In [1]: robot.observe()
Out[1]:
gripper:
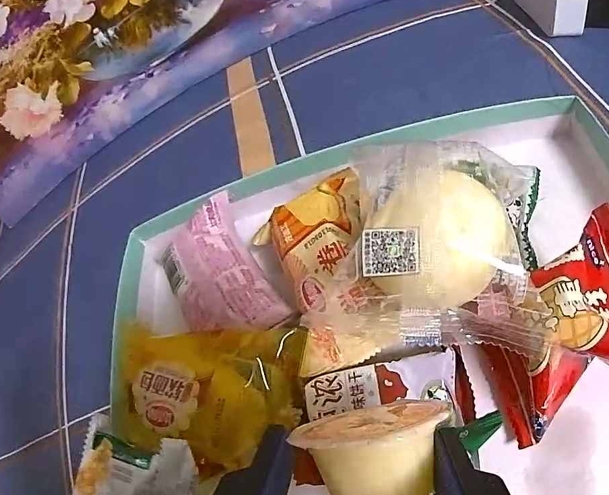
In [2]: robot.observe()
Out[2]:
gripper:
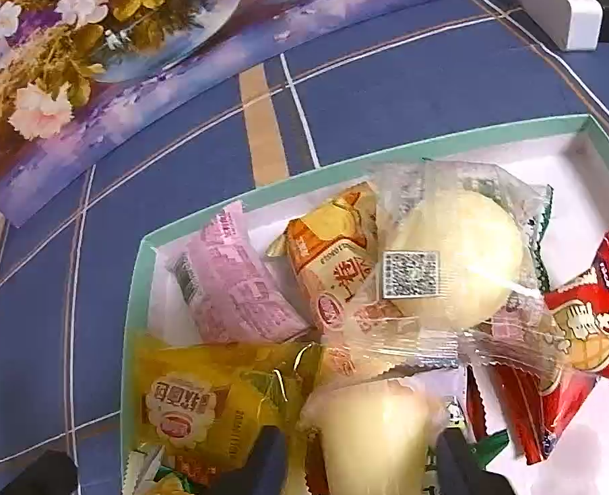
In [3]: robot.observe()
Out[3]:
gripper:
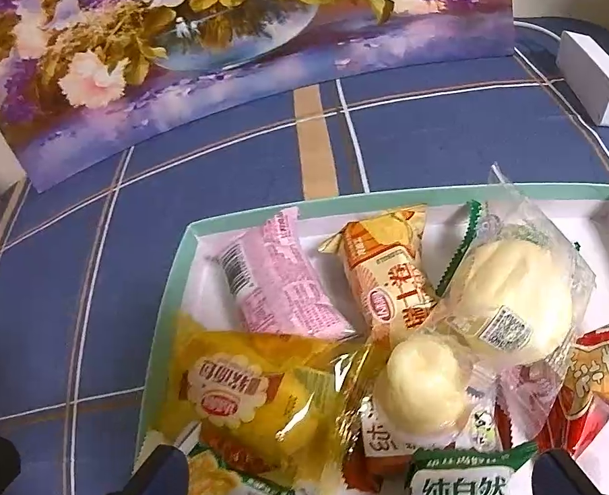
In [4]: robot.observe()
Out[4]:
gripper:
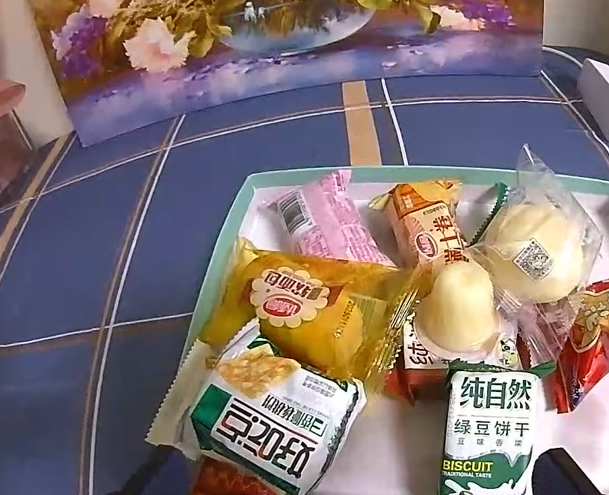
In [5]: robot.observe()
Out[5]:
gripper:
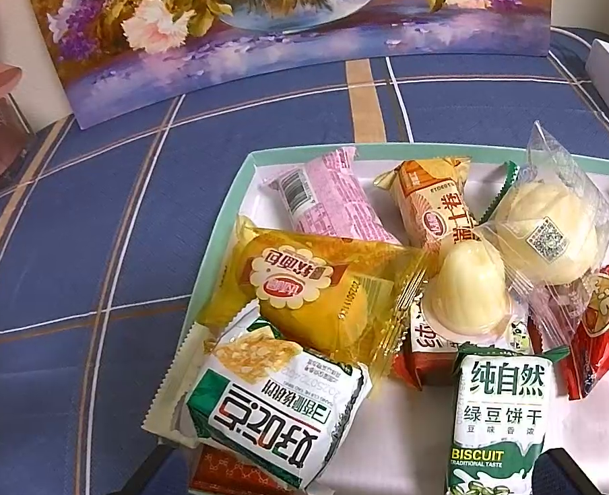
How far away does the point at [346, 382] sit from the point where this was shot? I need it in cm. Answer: approx. 15.4 centimeters
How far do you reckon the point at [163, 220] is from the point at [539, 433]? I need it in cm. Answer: approx. 30.0 centimeters
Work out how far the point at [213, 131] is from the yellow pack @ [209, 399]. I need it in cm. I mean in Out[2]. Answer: approx. 25.4 centimeters
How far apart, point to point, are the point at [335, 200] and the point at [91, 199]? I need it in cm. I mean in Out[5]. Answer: approx. 27.1 centimeters
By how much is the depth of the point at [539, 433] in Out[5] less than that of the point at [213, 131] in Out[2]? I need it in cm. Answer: 21.4 centimeters
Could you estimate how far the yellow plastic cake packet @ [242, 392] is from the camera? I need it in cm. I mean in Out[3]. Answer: approx. 16.7 centimeters
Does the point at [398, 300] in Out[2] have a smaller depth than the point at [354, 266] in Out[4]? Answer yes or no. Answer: yes
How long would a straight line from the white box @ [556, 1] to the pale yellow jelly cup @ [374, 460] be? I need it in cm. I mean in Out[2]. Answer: approx. 33.5 centimeters
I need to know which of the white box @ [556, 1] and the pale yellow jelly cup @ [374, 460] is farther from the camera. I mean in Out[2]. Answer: the white box
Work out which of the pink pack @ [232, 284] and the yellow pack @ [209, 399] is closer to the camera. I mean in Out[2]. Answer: the yellow pack
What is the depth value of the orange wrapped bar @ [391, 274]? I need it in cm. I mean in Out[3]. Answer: approx. 19.4 centimeters
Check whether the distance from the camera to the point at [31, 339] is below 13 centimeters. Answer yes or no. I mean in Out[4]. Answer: no
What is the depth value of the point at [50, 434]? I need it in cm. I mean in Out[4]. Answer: approx. 23.7 centimeters
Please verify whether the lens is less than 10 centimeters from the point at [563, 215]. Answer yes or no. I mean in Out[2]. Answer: no
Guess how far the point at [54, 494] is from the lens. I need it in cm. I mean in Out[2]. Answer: approx. 11.3 centimeters
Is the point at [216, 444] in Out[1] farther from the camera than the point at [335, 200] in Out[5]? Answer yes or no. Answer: no
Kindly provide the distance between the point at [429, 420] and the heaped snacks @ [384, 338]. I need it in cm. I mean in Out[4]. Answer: approx. 5.1 centimeters
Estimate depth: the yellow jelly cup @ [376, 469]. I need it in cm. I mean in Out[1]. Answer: approx. 9.1 centimeters
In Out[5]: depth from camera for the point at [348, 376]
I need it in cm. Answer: approx. 15.5 centimeters
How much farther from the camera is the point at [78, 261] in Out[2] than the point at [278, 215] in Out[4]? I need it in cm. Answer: 6.6 centimeters
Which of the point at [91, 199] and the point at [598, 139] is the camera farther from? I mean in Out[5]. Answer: the point at [91, 199]
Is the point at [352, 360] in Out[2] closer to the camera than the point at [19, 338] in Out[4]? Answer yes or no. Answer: yes
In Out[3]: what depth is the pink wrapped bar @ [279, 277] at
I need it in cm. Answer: approx. 21.7 centimeters
